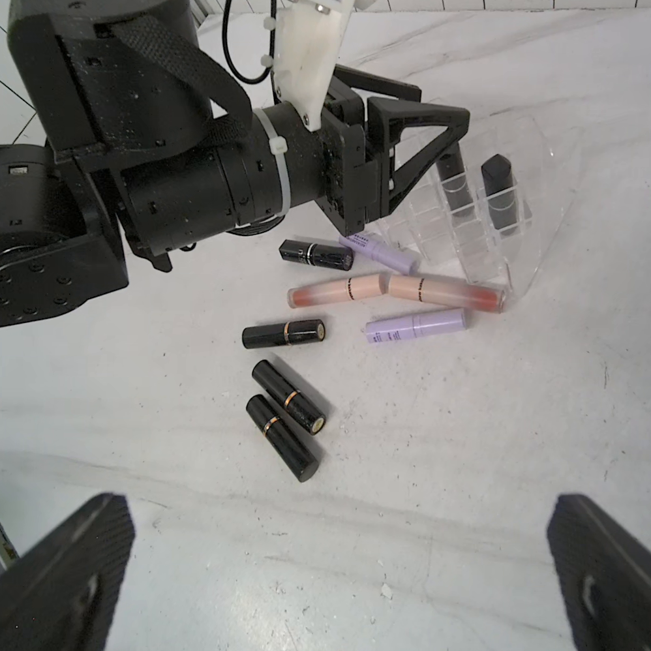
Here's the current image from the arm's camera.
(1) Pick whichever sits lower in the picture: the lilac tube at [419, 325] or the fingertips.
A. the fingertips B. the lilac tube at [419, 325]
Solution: A
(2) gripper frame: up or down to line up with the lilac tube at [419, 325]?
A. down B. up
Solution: A
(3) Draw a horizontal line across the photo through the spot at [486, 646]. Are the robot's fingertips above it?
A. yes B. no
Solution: A
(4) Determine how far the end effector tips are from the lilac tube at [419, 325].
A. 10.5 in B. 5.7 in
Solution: A
